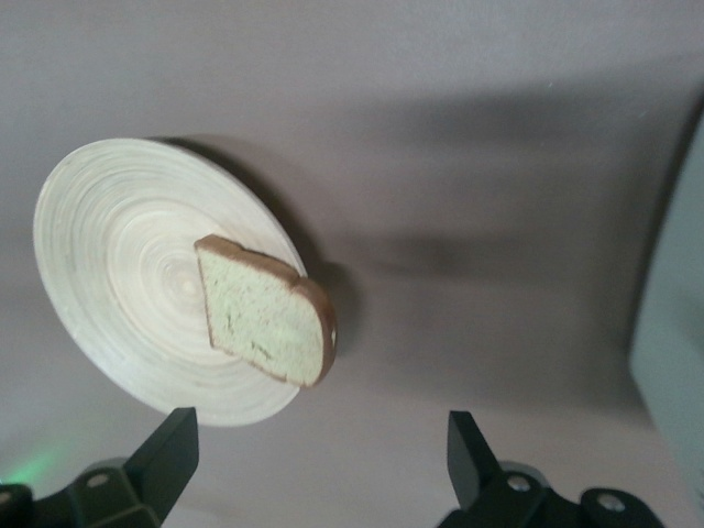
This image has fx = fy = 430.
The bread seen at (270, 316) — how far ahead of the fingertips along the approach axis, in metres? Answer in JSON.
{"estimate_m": 0.194}
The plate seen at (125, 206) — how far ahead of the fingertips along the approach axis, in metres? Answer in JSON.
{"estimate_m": 0.247}
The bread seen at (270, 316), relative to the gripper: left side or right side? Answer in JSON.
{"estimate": "left"}
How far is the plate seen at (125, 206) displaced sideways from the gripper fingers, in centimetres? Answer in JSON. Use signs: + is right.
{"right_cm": -20.2}
